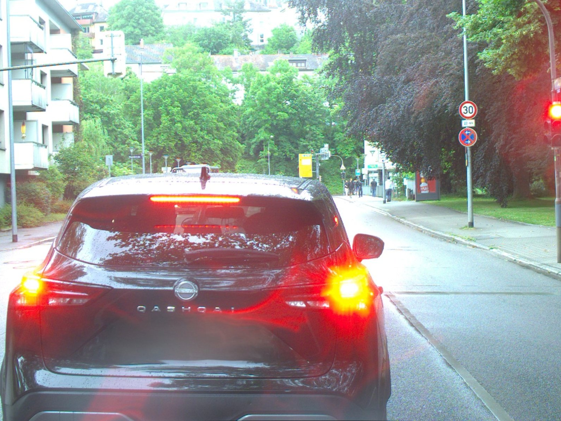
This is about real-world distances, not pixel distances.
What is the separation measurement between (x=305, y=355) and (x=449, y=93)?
4609 centimetres

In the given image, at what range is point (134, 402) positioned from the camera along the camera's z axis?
510cm

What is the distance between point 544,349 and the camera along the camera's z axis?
38.5ft

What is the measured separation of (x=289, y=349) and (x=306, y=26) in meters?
59.9

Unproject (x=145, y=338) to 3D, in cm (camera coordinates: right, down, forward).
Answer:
(-58, 55, 516)

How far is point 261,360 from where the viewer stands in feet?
16.9

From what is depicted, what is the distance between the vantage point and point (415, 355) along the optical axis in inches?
441

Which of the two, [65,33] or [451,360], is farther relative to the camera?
[65,33]

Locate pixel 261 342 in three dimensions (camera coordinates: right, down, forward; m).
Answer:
(-0.08, 0.56, 5.12)

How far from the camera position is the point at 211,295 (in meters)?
5.23

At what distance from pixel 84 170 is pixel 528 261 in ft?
142

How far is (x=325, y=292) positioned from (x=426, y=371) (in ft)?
17.3

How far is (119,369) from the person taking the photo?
17.1 feet

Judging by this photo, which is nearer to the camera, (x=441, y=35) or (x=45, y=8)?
(x=441, y=35)

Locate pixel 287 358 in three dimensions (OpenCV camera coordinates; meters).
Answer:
(0.03, 0.63, 5.14)

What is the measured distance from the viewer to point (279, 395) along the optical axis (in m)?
5.05

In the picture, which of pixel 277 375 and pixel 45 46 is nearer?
pixel 277 375

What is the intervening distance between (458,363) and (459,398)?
1.75m

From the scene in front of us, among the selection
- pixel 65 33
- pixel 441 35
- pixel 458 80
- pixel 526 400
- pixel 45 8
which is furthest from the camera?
pixel 65 33

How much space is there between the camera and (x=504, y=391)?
9330 millimetres

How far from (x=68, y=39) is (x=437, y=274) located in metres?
50.0

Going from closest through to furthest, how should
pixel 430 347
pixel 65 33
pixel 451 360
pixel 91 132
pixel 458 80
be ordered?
1. pixel 451 360
2. pixel 430 347
3. pixel 458 80
4. pixel 65 33
5. pixel 91 132

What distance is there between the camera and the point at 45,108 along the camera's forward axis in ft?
186
